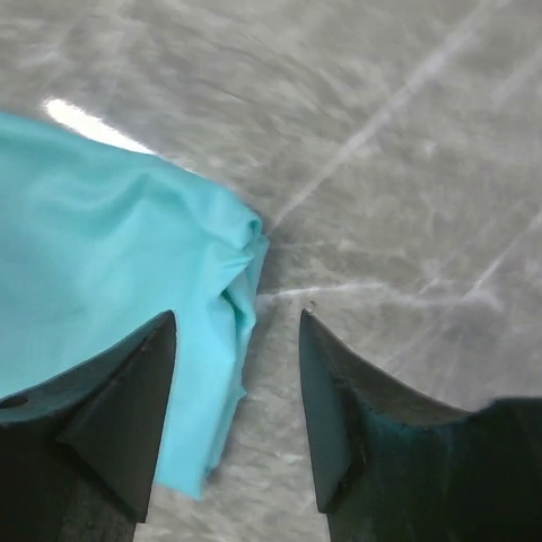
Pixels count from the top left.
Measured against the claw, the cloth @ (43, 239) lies left.
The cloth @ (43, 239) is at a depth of 11.2 inches.
